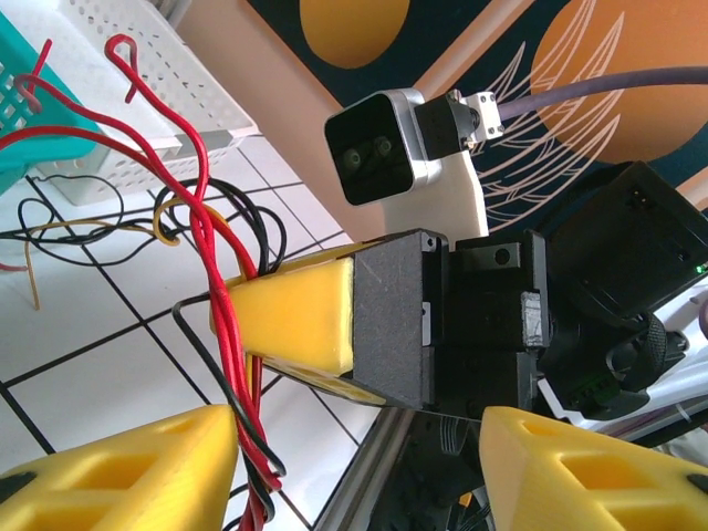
Input: distance camera the spot at (212, 301)
(1) 17.1 centimetres
(2) 12.1 centimetres
(3) 8.6 centimetres
Output: (2) 12.1 centimetres
Input: What depth does the camera see the spot at (271, 92) at?
(1) 44.7 centimetres
(2) 73.4 centimetres
Output: (2) 73.4 centimetres
Input: Using depth, how far is the spot at (376, 308) from the spot at (386, 446)?
(1) 18.1 centimetres
(2) 62.0 centimetres
(3) 33.5 centimetres
Output: (3) 33.5 centimetres
Input: Ranking the spot at (386, 446) and the spot at (655, 41) by distance from the camera, which comes out farther?
(1) the spot at (386, 446)
(2) the spot at (655, 41)
Output: (2) the spot at (655, 41)
Input: The spot at (376, 308) nearer to the lens than the spot at (665, 278)?
(1) No
(2) Yes
Output: (2) Yes
Input: How far are the spot at (655, 41) and the spot at (353, 342) from each other?
(1) 23.9 centimetres
(2) 38.9 centimetres
(3) 102.9 centimetres
(4) 63.2 centimetres
Output: (4) 63.2 centimetres
